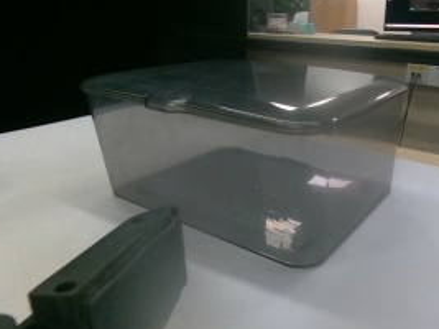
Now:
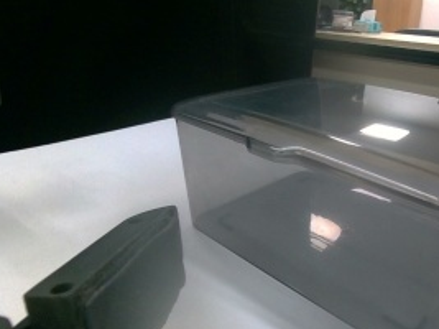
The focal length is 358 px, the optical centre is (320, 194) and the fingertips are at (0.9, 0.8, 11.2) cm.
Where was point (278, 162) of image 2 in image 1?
[171, 113]
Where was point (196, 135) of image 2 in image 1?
[104, 106]
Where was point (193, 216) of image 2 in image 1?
[113, 186]
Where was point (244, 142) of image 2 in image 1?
[142, 102]
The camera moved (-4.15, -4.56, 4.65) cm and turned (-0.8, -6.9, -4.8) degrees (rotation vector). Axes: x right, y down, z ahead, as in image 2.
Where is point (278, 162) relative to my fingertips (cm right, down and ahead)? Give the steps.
Match in image 1: (171, 113)
Lens distortion: small
Corrected for the turn = (171, 113) rotated by (0.8, 6.9, 4.8) degrees = (226, 101)
Shift in y = 101 - 162 = -61 px
Pixels from centre = 101 - 194 = -93 px
Depth = (focal length * move down - pixels from centre * move ahead) / shift = (358 * (-4.56) - (-93) * 4.65) / (-61) = (-1632.48 - (-432.45)) / (-61) = -1200.03 / (-61) = 19.7 cm
Right of the camera = (x - centre x) * depth / focal length = (278 - 320) * 19.7 / 358 = -2.3 cm
Down from the camera = (y - centre y) * depth / focal length = (162 - 194) * 19.7 / 358 = -1.8 cm
Offset = (right, down, depth) - fingertips = (-2.3, -1.8, 19.7) - (0.9, 0.8, 11.2) = (-3.2, -2.6, 8.5) cm
Between the fingers? no
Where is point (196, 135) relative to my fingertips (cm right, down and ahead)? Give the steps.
Match in image 1: (104, 106)
Lens distortion: small
Corrected for the turn = (104, 106) rotated by (0.8, 6.9, 4.8) degrees = (166, 91)
Shift in y = 91 - 135 = -44 px
Pixels from centre = 91 - 194 = -103 px
Depth = (focal length * move down - pixels from centre * move ahead) / shift = (358 * (-4.56) - (-103) * 4.65) / (-44) = (-1632.48 - (-478.95)) / (-44) = -1153.53 / (-44) = 26.2 cm
Right of the camera = (x - centre x) * depth / focal length = (196 - 320) * 26.2 / 358 = -9.1 cm
Down from the camera = (y - centre y) * depth / focal length = (135 - 194) * 26.2 / 358 = -4.3 cm
Offset = (right, down, depth) - fingertips = (-9.1, -4.3, 26.2) - (0.9, 0.8, 11.2) = (-10.0, -5.1, 15.0) cm
Between the fingers? no
